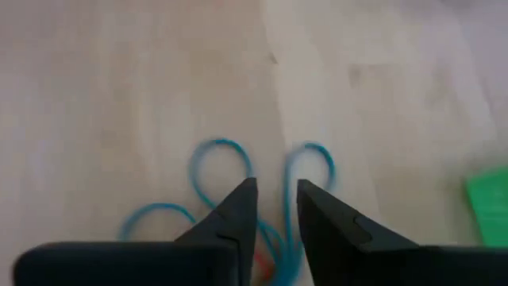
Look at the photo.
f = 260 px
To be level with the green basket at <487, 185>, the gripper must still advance 2.1 centimetres.
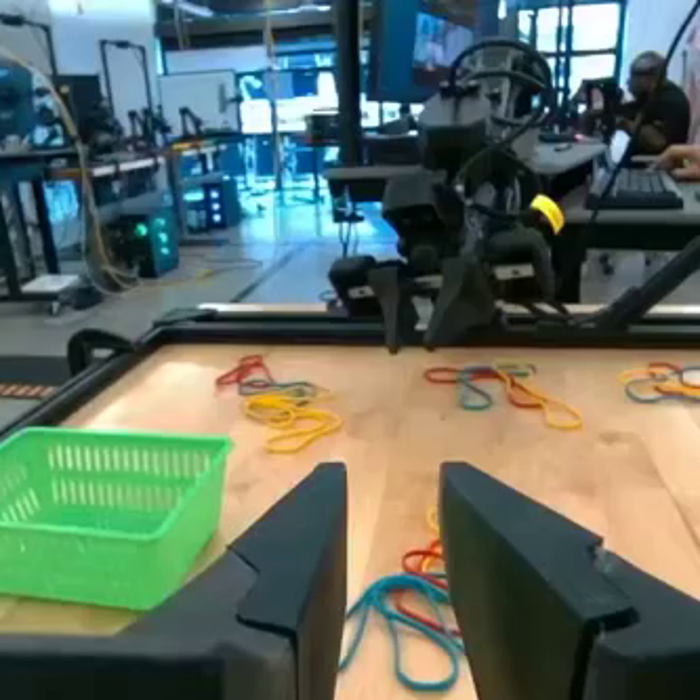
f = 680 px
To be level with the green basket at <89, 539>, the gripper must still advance 19.2 centimetres.
